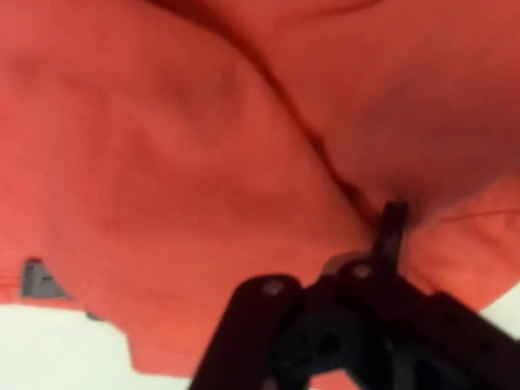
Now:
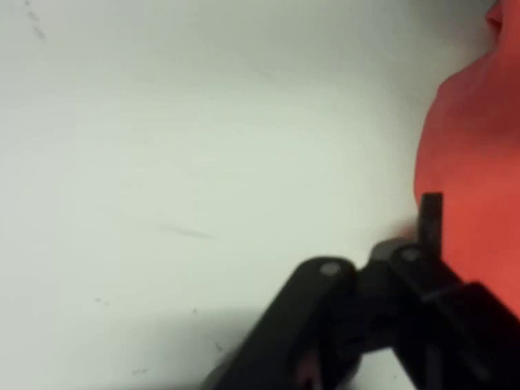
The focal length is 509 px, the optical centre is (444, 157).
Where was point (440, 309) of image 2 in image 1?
on the gripper
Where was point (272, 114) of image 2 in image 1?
out of view
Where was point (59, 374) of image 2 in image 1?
out of view
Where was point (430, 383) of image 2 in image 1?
on the gripper
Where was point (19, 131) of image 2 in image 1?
out of view
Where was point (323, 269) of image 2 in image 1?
on the gripper
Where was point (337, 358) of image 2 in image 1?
on the gripper
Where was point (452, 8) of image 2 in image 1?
out of view
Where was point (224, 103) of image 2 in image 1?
out of view
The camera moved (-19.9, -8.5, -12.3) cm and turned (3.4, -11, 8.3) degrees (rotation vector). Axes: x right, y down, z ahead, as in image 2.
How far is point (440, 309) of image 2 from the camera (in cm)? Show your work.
In image 1: it moves with the camera, so can't triangulate
Estimated depth ≈ 9.4 cm
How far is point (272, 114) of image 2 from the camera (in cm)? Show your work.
In image 1: out of view, so can't triangulate
Estimated depth ≈ 28.0 cm
